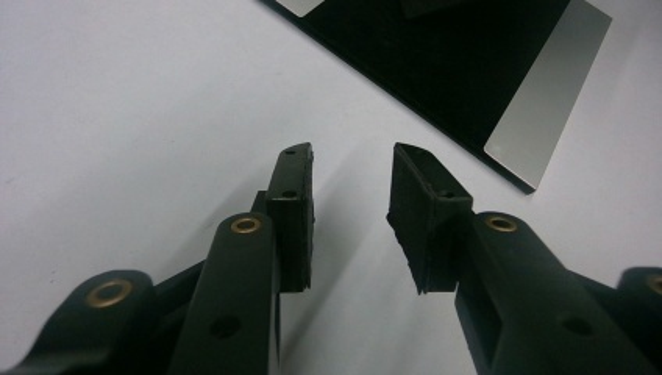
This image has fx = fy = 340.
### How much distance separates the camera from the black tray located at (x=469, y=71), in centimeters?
That's 17.5 cm.

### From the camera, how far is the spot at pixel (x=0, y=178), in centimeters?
Its depth is about 10.8 cm.

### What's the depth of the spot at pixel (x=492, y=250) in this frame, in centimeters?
Approximately 6.7 cm.

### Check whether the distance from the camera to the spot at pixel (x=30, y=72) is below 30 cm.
Yes.

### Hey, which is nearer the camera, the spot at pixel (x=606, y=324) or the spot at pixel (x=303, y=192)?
The spot at pixel (x=606, y=324) is in front.

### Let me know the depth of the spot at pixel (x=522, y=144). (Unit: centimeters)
I'd say 16.4 cm.

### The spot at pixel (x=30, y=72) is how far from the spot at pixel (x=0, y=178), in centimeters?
I'd say 4.4 cm.

